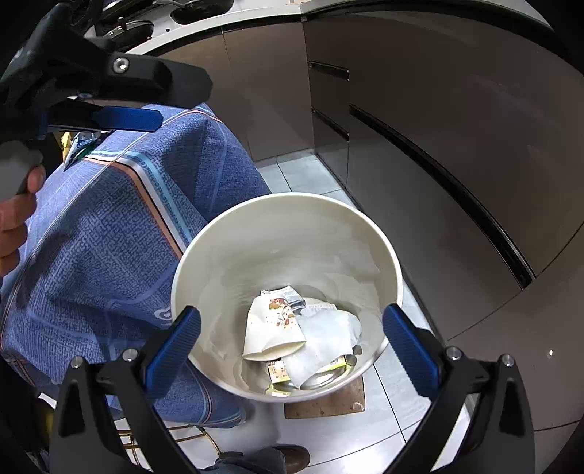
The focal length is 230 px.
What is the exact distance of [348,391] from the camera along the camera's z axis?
307mm

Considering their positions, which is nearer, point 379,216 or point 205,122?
point 205,122

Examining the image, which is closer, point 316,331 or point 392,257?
point 392,257

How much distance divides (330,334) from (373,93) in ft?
1.851

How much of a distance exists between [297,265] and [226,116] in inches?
33.37

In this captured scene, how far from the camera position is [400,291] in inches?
5.98

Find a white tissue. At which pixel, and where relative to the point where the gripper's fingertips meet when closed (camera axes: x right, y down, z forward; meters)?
(329, 339), offset (0.043, 0.089, 0.139)

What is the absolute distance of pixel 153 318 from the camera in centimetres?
18.4

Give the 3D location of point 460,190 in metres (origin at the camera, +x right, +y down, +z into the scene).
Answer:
(0.308, -0.095, 0.324)

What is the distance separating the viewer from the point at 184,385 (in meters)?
0.226

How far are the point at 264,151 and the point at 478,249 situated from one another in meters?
0.982

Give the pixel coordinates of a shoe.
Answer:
(288,456)

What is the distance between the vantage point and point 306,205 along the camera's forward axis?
0.754 ft

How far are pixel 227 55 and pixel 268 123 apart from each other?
0.382 metres

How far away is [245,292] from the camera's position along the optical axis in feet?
0.948

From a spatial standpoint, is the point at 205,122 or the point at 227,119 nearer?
the point at 205,122

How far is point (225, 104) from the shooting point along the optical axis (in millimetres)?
792

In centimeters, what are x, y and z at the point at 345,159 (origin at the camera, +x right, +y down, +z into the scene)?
(19.1, -31.2, 78.8)

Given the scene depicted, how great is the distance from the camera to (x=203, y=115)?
0.735 feet
